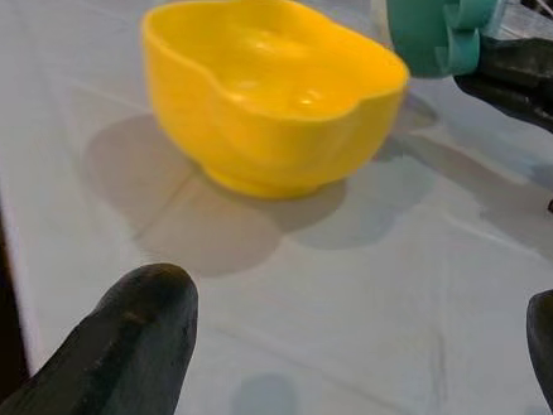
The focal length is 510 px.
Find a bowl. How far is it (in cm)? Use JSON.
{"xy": [273, 90], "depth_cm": 26.5}
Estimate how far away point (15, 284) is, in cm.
16.9
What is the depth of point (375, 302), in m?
0.187
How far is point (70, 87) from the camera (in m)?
0.260
